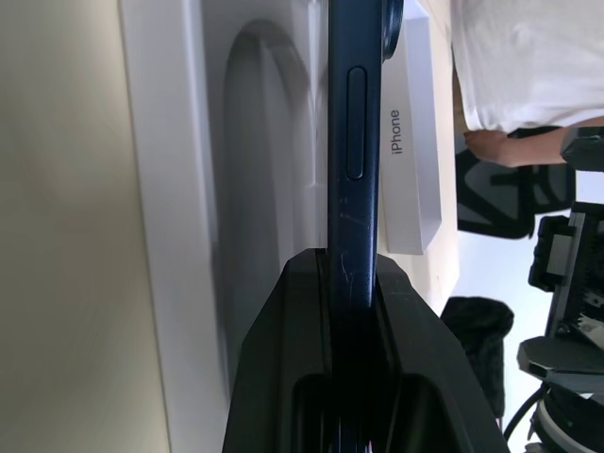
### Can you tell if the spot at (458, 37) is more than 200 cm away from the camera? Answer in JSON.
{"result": false}

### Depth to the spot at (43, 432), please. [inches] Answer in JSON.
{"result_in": 2.6}

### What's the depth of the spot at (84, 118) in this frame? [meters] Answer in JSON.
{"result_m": 0.071}

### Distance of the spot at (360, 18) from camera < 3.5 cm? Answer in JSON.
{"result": false}

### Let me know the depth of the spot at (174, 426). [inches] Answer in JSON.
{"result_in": 3.6}

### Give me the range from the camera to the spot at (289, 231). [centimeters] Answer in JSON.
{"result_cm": 13.4}

